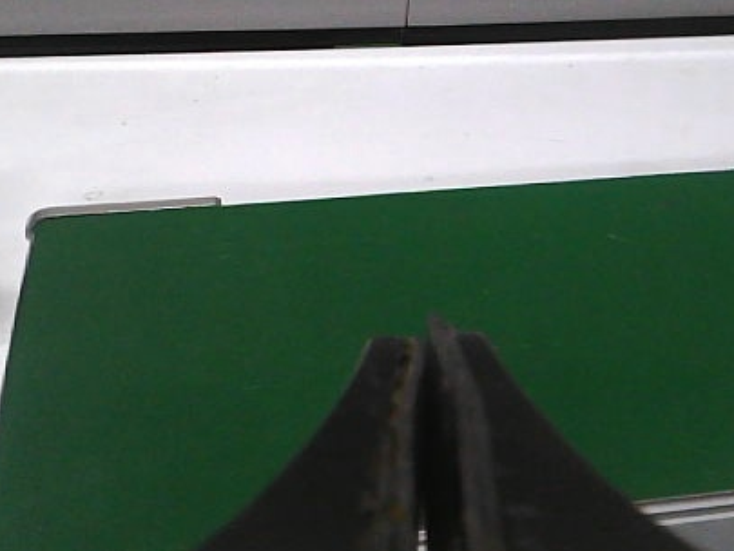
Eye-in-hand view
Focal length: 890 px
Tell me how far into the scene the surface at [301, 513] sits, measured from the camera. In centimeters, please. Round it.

~7cm

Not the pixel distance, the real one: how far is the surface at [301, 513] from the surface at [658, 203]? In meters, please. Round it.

~0.35m

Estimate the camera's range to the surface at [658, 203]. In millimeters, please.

~391mm

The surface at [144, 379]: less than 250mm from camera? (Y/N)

N

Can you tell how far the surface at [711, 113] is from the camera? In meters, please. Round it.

~0.53m

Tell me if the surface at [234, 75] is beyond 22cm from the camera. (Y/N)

Y

